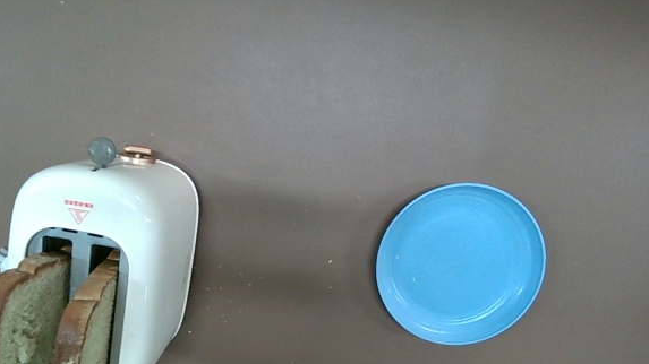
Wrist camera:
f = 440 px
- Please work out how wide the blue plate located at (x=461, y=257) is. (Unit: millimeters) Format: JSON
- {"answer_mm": 199}
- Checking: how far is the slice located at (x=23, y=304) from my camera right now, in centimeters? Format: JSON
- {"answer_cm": 33.0}
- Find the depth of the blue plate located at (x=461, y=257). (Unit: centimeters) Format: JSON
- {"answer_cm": 52.9}
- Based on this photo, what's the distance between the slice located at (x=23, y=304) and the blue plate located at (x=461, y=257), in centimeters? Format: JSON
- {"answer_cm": 45.6}
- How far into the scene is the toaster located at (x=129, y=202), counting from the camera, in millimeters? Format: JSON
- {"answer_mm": 360}
